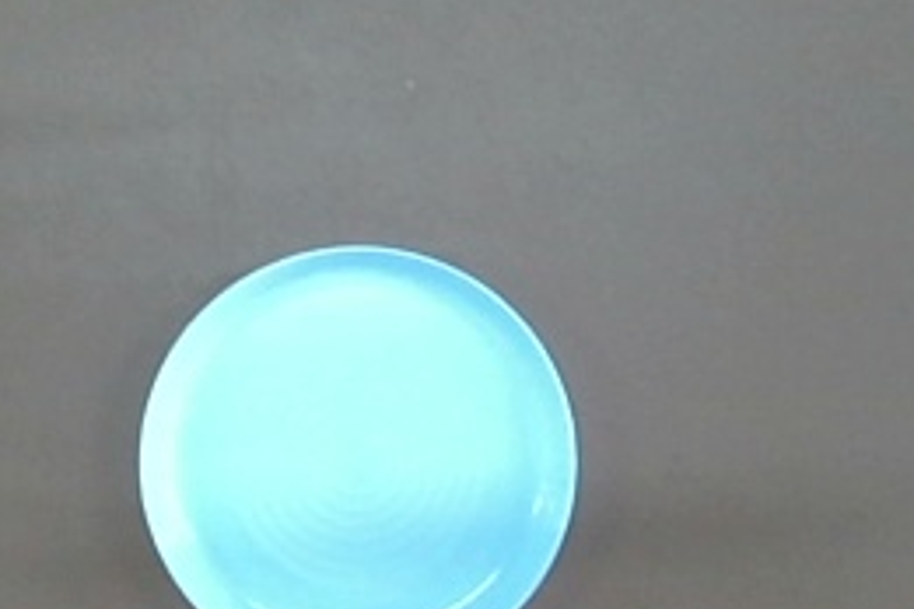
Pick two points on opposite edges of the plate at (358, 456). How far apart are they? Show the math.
True size ≈ 18.4 cm
Edge pixels: (141, 462), (576, 462)
Size in pixels = 576 − 141 = 435 px
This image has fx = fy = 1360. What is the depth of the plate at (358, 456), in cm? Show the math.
Distance from the camera = focal length × true size ÷ size in pixels = 1360 × 18.4 ÷ 435 = 57.5 cm
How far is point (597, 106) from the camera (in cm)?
56.6
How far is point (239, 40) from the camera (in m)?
0.57
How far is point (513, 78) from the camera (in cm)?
56.6
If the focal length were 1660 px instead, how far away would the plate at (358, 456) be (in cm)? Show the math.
Distance from the camera = focal length × true size ÷ size in pixels = 1660 × 18.4 ÷ 435 = 70.2 cm
